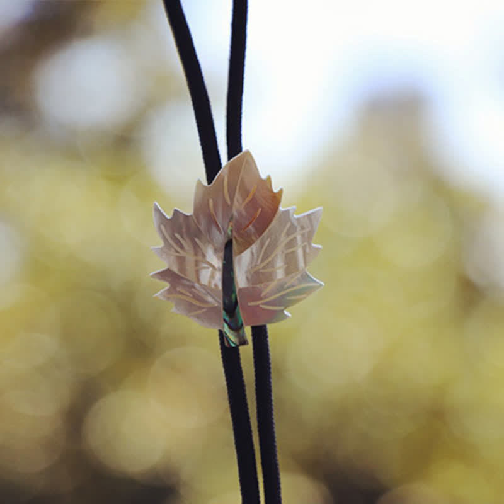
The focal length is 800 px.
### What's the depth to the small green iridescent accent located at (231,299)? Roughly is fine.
8in

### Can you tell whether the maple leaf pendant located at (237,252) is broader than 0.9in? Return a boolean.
True

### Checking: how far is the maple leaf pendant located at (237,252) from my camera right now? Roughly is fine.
8in

